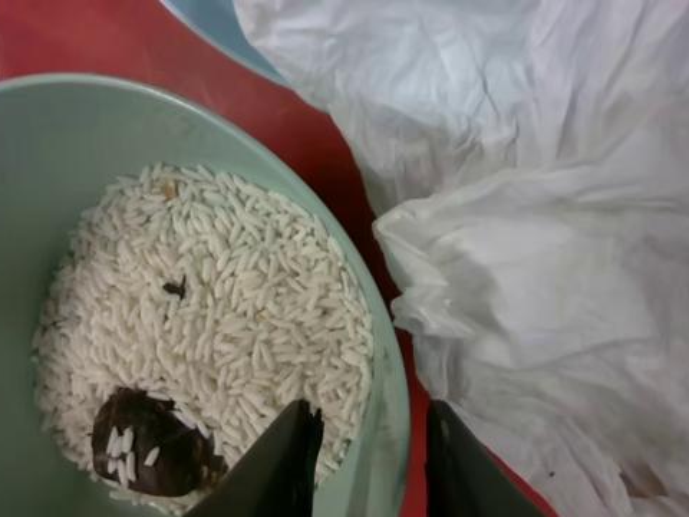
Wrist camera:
Could you estimate how far the point at (606, 460) is from the camera?
Answer: 10.6 cm
The point at (68, 371) or the point at (536, 160): which one is farther away from the camera?
Answer: The point at (68, 371)
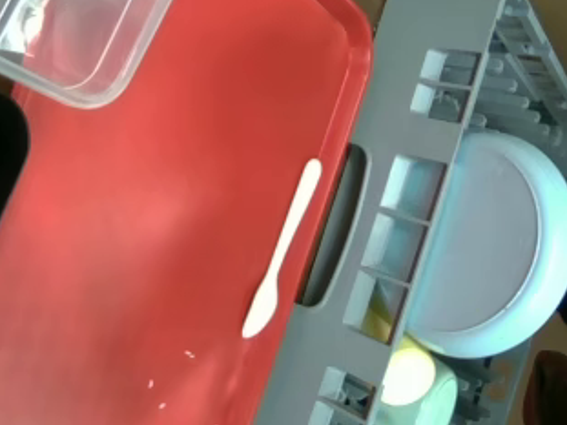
Could you estimate how far the point at (460, 402) is from the camera?
Answer: 80.6 cm
The point at (442, 99) or the point at (259, 106): which one is farther away from the camera?
Answer: The point at (442, 99)
